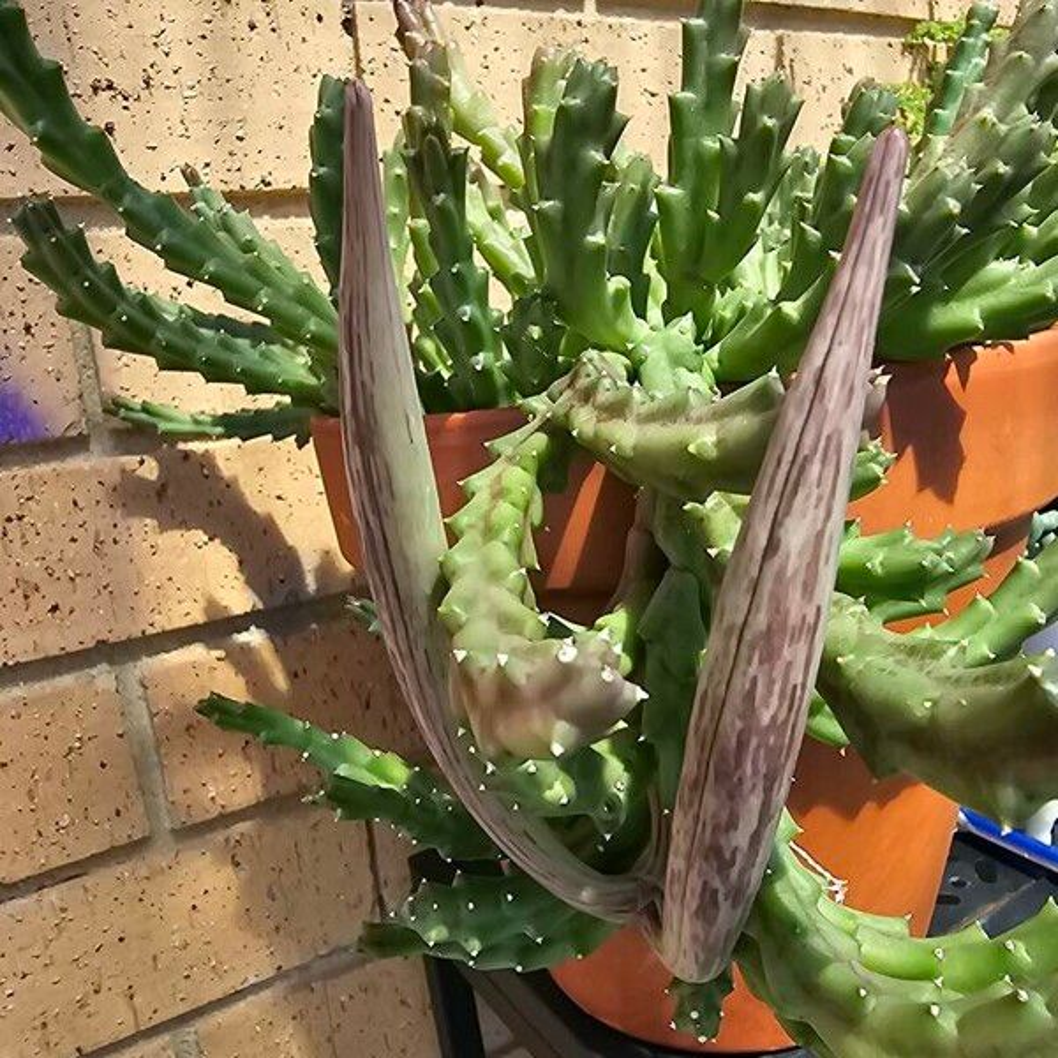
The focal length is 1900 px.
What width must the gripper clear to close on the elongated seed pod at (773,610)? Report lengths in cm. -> 2.3cm
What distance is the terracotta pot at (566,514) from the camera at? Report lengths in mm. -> 533mm
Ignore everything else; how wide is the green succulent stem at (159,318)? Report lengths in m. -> 0.017m
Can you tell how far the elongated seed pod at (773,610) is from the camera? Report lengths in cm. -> 41.5cm
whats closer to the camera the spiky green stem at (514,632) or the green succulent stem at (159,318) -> the spiky green stem
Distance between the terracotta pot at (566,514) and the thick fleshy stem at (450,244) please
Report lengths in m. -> 0.084m
